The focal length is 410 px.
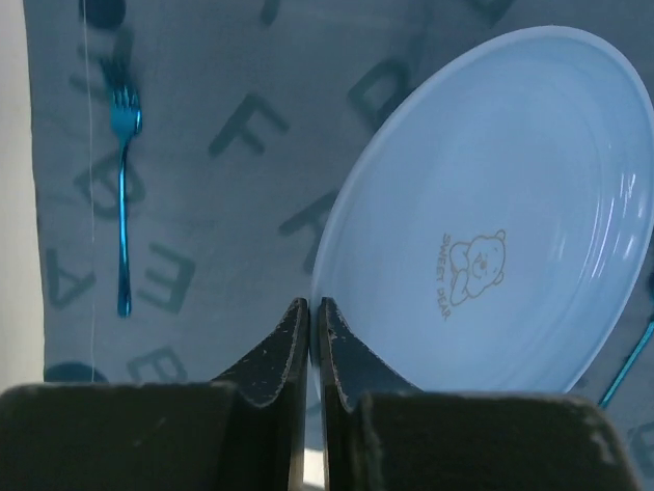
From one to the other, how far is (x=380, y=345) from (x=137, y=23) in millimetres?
274

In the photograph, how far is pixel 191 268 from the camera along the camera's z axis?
33.8cm

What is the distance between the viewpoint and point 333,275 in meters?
0.151

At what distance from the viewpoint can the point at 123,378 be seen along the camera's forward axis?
384 mm

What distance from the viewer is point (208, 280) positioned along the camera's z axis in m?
0.339

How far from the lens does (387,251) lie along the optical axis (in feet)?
0.525

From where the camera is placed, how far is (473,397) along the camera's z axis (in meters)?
0.034

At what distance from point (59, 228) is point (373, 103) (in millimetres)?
279

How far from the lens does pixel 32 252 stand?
354 millimetres

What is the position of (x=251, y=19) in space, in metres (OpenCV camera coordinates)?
(-0.051, -0.152, 0.272)

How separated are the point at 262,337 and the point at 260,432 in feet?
1.044

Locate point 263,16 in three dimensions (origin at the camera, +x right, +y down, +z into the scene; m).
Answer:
(-0.043, -0.153, 0.270)

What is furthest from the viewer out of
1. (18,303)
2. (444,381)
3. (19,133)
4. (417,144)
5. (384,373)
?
(18,303)

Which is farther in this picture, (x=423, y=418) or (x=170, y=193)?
(x=170, y=193)

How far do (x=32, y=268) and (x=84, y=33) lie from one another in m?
0.207

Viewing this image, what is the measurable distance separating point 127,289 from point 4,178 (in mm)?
135

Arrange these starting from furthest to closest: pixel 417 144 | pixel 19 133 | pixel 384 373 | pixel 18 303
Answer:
pixel 18 303 > pixel 19 133 > pixel 417 144 > pixel 384 373

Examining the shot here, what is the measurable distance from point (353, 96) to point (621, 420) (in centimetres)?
34.2

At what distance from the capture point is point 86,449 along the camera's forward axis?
31 mm

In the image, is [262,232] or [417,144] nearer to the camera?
[417,144]

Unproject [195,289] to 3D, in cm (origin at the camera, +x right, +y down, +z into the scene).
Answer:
(-11.1, 3.7, 34.3)

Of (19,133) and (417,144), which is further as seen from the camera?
(19,133)

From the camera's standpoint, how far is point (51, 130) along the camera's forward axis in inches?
12.39
